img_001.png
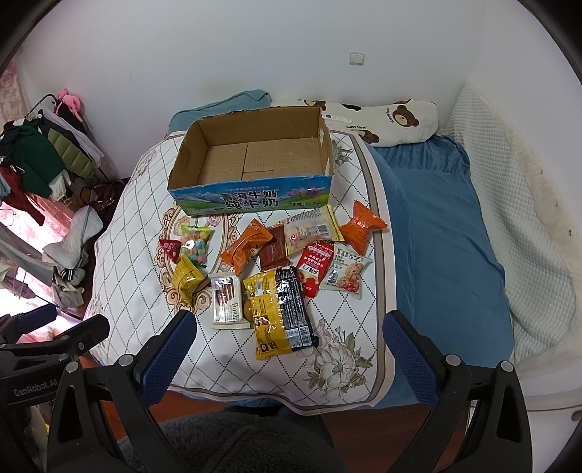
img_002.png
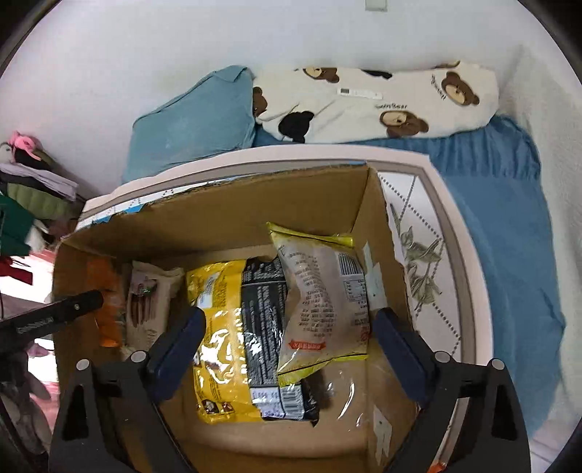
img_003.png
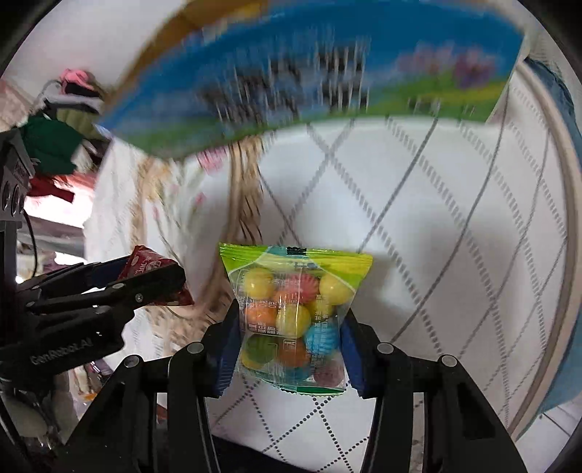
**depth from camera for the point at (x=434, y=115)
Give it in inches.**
4.6 inches

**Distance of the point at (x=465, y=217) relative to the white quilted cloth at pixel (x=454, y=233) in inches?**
0.5 inches

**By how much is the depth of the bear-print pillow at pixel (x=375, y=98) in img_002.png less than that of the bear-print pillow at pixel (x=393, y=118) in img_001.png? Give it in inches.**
14.3 inches

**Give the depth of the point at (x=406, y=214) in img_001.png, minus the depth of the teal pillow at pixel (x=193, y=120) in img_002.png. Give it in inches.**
-9.9 inches

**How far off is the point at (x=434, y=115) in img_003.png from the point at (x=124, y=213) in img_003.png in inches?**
14.1 inches

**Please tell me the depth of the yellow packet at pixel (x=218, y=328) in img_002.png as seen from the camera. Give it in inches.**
6.7 inches

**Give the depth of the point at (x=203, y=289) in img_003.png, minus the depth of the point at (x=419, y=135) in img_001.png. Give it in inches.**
-31.2 inches

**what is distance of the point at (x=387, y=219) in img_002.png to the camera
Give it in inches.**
4.3 inches

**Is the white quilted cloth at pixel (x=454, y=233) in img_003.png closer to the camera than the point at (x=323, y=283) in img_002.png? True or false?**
true

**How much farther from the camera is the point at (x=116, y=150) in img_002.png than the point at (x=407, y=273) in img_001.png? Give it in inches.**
22.1 inches

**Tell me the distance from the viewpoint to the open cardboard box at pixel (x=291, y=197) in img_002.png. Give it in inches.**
5.7 inches

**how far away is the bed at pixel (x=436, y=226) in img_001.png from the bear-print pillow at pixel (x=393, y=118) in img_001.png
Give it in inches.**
24.7 inches

